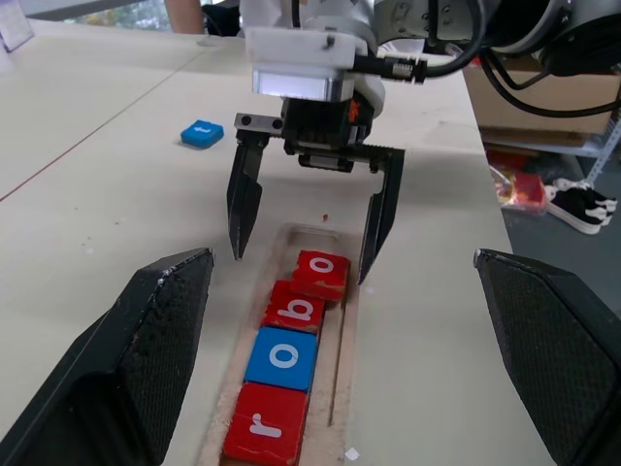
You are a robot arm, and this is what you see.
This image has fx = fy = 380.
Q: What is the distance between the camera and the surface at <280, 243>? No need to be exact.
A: 0.26 m.
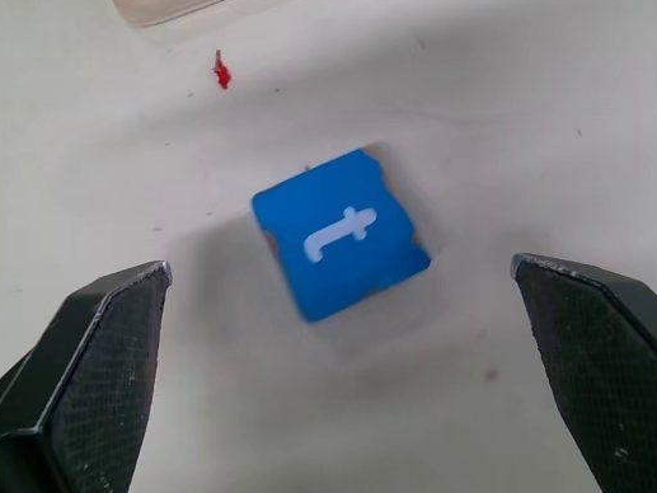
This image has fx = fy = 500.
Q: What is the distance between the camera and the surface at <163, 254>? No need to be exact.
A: 0.11 m.
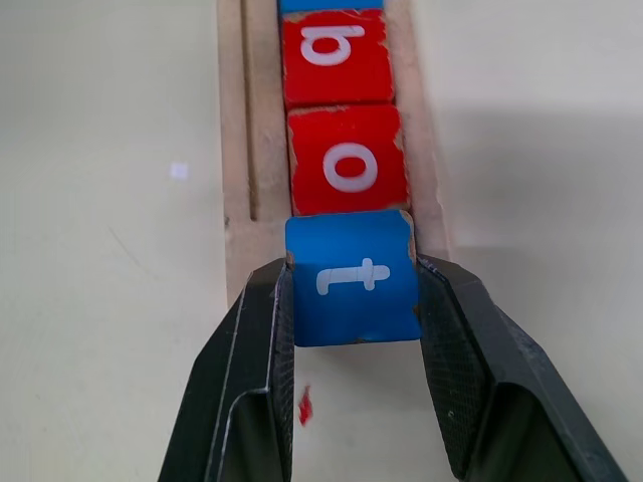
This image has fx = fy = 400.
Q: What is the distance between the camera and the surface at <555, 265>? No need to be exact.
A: 0.11 m.
